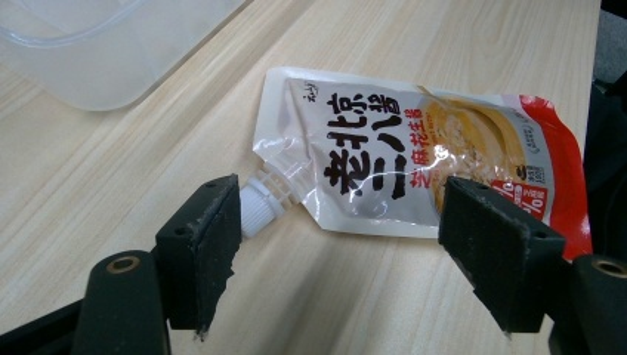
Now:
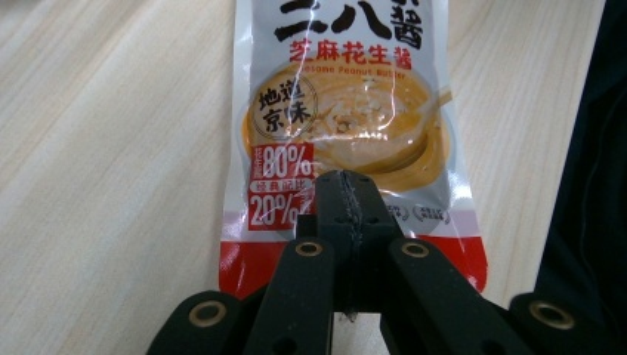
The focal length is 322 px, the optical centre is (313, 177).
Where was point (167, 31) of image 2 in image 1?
[226, 135]
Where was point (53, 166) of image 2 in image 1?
[124, 248]
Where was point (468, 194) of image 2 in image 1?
hidden
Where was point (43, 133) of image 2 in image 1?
[118, 219]
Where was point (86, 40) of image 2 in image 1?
[160, 142]
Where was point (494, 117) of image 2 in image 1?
hidden
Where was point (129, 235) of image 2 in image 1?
hidden
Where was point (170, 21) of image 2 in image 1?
[228, 126]
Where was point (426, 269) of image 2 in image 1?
on the gripper
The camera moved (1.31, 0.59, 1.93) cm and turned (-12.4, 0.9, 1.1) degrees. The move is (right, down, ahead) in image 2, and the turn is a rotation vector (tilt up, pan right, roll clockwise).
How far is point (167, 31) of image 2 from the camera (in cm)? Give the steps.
In image 1: (226, 135)
Lens distortion: small
With the camera's turn undone = (226, 135) rotated by (12.4, -0.9, -1.1) degrees = (214, 62)
Disparity in x = 214 - 167 = 47 px
Pixels from centre = 214 - 313 = -99 px
Depth = (focal length × move right - pixels from centre × move ahead) / disparity = (322 × 1.31 - (-99) × 1.93) / 47 = (421.82 - (-191.07)) / 47 = 612.89 / 47 = 13.0 cm
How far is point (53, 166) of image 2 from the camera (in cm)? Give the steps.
In image 1: (124, 248)
Lens distortion: small
With the camera's turn undone = (124, 248) rotated by (12.4, -0.9, -1.1) degrees = (123, 181)
Disparity in x = 123 - 53 = 70 px
Pixels from centre = 123 - 313 = -190 px
Depth = (focal length × move right - pixels from centre × move ahead) / disparity = (322 × 1.31 - (-190) × 1.93) / 70 = (421.82 - (-366.7)) / 70 = 788.52 / 70 = 11.3 cm
